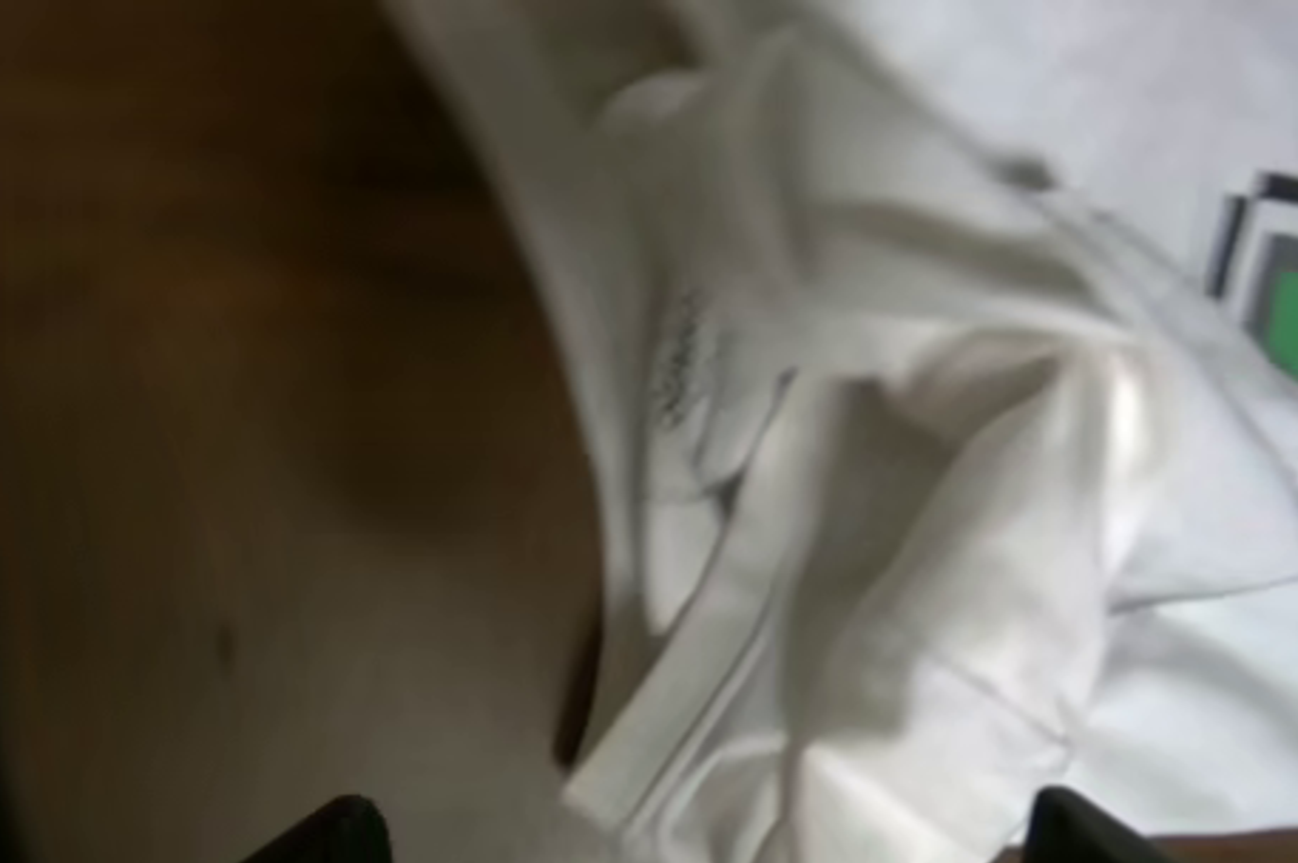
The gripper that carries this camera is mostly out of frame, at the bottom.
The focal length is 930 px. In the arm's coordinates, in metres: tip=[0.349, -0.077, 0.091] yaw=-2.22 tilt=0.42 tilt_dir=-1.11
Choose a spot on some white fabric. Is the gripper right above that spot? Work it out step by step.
White fabric: pixel (978, 484)
Where the gripper would land: (586, 634)
Offset right in the picture ~ 0.063 m
Offset up in the picture ~ 0.034 m
Picture right, in the arm's axes = (cos(yaw), sin(yaw)) = (cos(-2.22), sin(-2.22)) = (-0.605, -0.797)
Picture up, in the arm's axes = (-sin(yaw), cos(yaw)) = (0.797, -0.605)
Move = offset right * picture right + offset up * picture up = 0.063 * (-0.605, -0.797) + 0.034 * (0.797, -0.605) = (-0.011, -0.071) m
Goal = tip + move = (0.349, -0.077) + (-0.011, -0.071) = (0.338, -0.148) m
Length of the move = sqrt((-0.011)**2 + (-0.071)**2) = 0.072 m
Lined up (within 0.02 m)? 0.072 >= 0.02, so no
